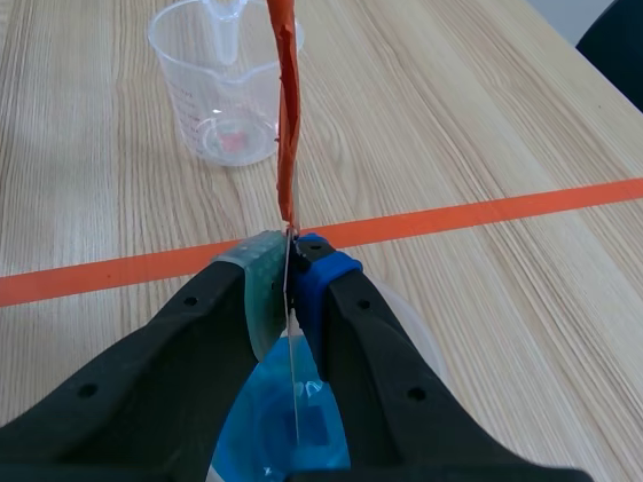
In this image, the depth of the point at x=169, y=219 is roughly 0.294 m.
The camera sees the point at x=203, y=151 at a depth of 0.306 m.
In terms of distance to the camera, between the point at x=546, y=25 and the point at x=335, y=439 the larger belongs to the point at x=546, y=25.
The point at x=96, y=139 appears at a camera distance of 0.330 m.
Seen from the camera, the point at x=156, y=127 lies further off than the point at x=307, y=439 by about 0.127 m.
